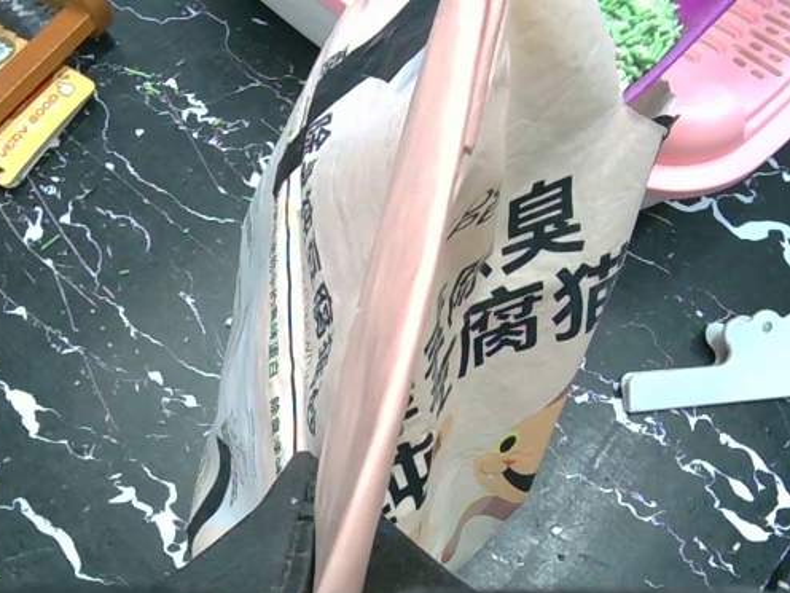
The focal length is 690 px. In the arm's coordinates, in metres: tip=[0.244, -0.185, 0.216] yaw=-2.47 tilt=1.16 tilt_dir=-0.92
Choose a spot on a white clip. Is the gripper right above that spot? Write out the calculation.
White clip: at (765, 370)
Where the gripper would land: (322, 471)
Offset right in the image ~ 0.237 m
Offset up in the image ~ 0.084 m
Image right, in the arm's axes = (cos(yaw), sin(yaw)) = (cos(-2.47), sin(-2.47)) = (-0.783, -0.622)
Image up, in the arm's axes = (-sin(yaw), cos(yaw)) = (0.622, -0.783)
Move = offset right * image right + offset up * image up = 0.237 * (-0.783, -0.622) + 0.084 * (0.622, -0.783) = (-0.133, -0.213) m
Target = tip + move = (0.244, -0.185) + (-0.133, -0.213) = (0.111, -0.398) m
Distance to move = sqrt((-0.133)**2 + (-0.213)**2) = 0.251 m
Lined up (within 0.02 m)? 0.251 >= 0.02, so no
